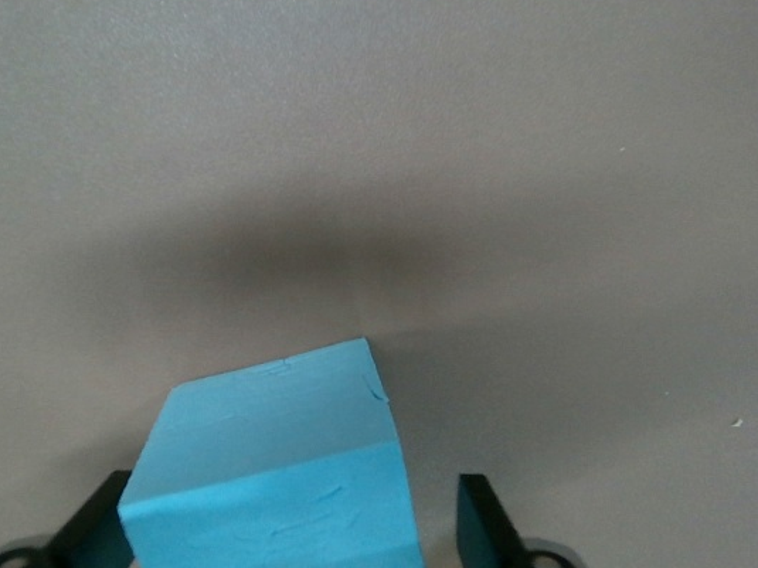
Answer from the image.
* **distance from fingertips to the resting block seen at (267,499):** 5.3 centimeters
